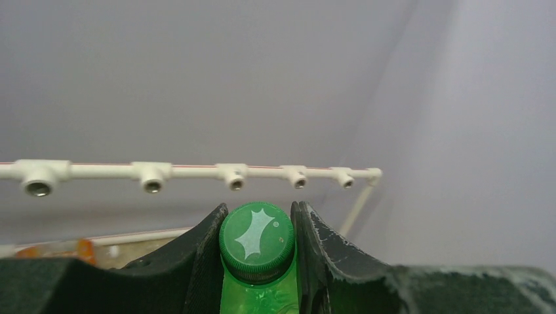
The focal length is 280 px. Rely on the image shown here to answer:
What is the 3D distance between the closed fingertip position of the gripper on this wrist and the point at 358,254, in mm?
74

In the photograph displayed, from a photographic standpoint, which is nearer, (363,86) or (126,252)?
(126,252)

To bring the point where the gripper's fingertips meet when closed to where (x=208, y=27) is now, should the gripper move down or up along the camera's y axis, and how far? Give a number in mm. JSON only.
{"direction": "up", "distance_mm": 305}

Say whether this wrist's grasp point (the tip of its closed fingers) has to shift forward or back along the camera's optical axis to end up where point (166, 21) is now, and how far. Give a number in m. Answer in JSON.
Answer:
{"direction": "forward", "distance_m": 0.413}

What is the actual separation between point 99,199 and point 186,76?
1.261 ft

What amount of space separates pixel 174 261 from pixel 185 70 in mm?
626

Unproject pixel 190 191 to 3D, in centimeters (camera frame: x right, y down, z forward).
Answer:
(-26.7, 9.9, 82.6)

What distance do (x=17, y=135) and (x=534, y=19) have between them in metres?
1.07

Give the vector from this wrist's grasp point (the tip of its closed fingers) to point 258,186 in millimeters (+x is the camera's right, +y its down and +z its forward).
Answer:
(-69, 71, 796)

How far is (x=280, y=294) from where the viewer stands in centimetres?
11.1

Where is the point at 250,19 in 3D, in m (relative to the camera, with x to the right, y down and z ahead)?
(-0.071, -0.311, 0.630)

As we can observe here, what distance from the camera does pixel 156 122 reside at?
0.66 m

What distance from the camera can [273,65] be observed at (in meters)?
0.72

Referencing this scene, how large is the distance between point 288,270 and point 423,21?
2.911 ft

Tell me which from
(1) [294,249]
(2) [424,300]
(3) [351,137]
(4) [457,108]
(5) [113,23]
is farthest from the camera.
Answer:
(3) [351,137]

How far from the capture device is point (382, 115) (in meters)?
0.90

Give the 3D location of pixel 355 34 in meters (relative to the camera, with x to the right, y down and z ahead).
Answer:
(0.204, -0.342, 0.781)

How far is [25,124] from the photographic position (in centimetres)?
54.8

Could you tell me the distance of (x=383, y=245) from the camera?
2.928 feet

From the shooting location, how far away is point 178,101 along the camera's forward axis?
0.66 metres

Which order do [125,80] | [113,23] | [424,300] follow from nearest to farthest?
[424,300]
[113,23]
[125,80]

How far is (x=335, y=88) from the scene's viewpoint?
0.85 meters

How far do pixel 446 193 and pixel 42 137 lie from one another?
0.94m

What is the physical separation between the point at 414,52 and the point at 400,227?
516mm

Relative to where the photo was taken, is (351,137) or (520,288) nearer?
(520,288)

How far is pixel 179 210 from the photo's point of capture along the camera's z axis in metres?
0.85

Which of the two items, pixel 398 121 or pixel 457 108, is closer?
pixel 457 108
